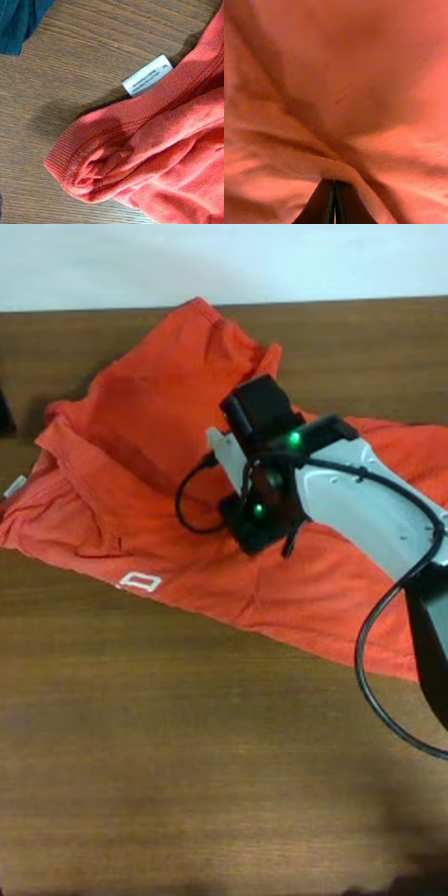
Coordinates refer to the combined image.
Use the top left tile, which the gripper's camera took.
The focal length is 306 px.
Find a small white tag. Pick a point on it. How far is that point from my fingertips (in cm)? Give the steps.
Where the fingertips would meet: pixel (147, 186), depth ≈ 9.5 cm
Small white tag: pixel (148, 75), depth ≈ 20.0 cm
Forward = object depth − fingertip depth = 20.0 − 9.5 = 10.5 cm
Right of the fingertips ≈ -0.1 cm
Down from the fingertips ≈ -3.6 cm
Distance = √(forward² + right² + down²) = √(10.5² + (-0.1)² + (-3.6)²) = 11.1 cm
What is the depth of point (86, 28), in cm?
18.4
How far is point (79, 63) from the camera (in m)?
0.189
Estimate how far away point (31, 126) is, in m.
0.194
